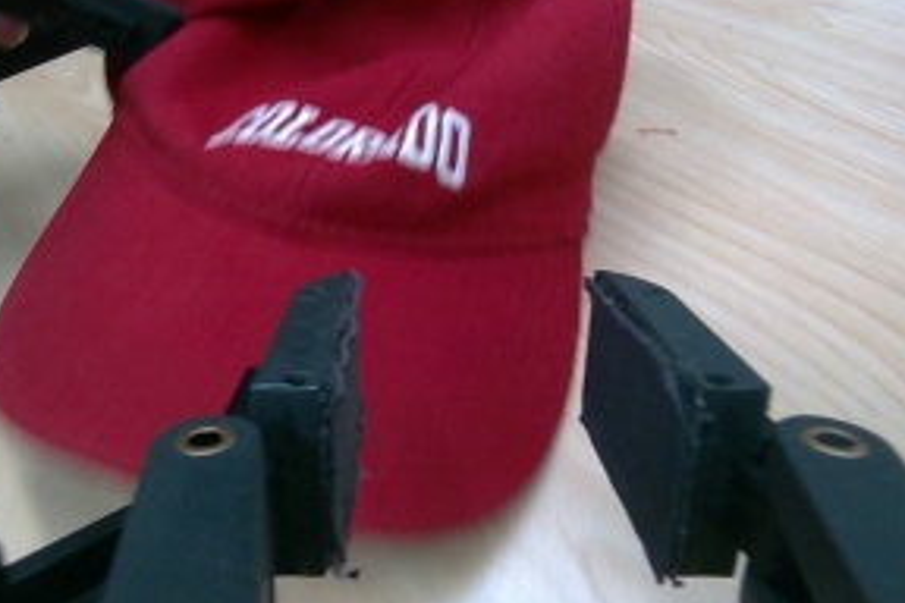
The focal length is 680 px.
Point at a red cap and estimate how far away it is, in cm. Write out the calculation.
Pixel: (366, 117)
Opposite edges: (112, 132), (578, 249)
Apparent size = √((578 - 112)² + (249 - 132)²) = 480 px
Real size ≈ 15.1 cm
Distance from the camera = focal length × real size / apparent size = 680 × 15.1 / 480 = 21.4 cm
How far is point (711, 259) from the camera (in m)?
0.224
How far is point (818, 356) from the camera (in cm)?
19.2
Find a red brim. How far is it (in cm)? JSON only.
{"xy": [155, 287], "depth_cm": 18.3}
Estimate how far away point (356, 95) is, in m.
0.207
